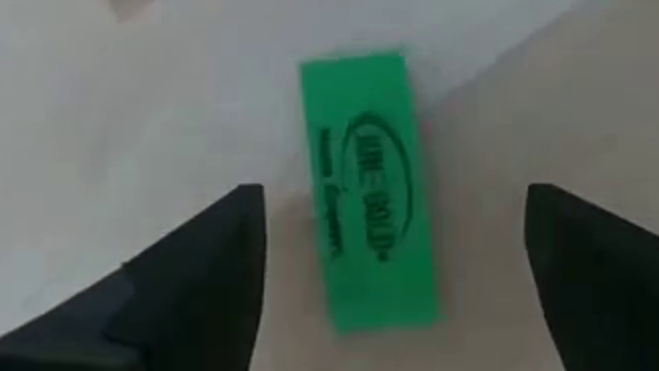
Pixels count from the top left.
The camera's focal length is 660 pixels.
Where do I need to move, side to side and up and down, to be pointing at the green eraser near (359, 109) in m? 0.007 m to the left, 0.015 m up
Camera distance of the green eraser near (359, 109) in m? 0.115 m
